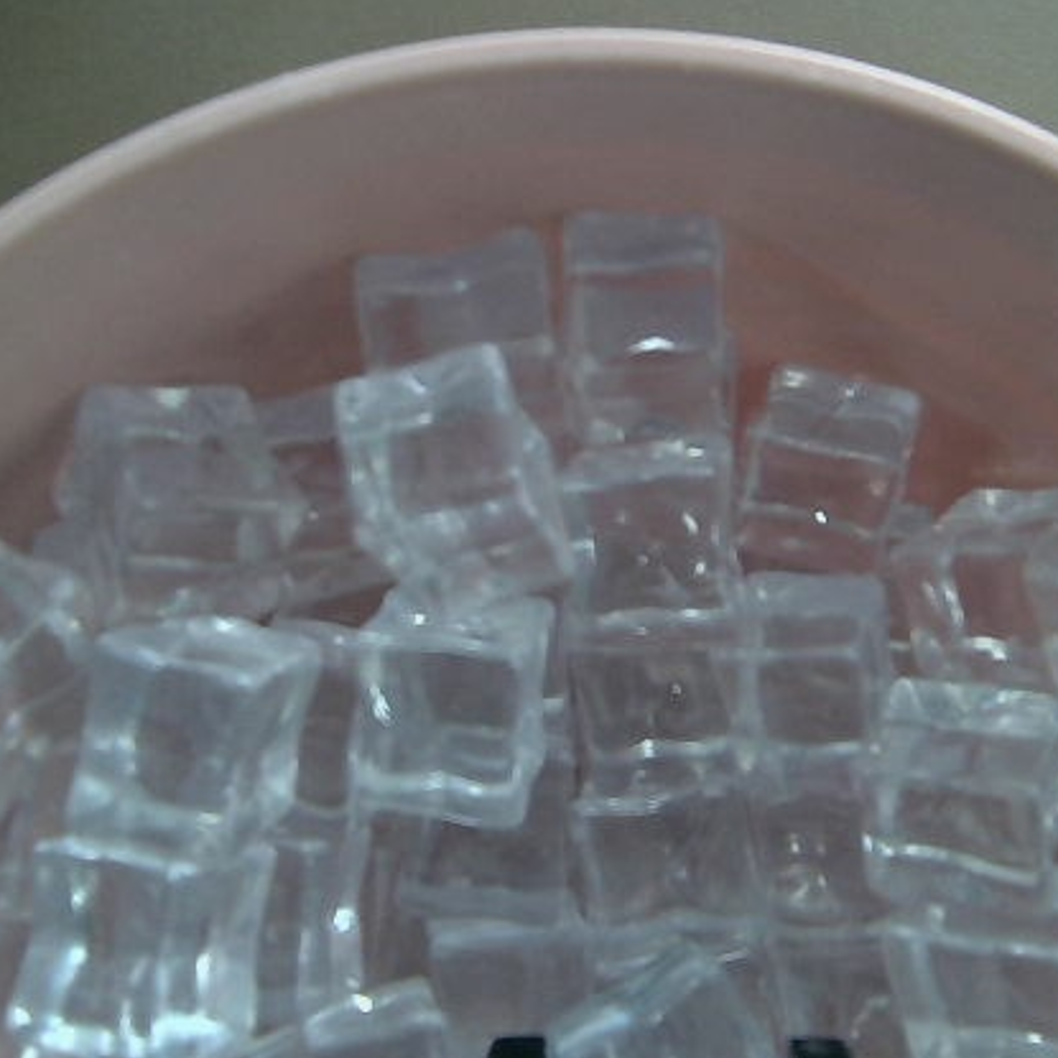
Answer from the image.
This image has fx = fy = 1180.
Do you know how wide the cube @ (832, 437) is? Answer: roughly 2.2 cm
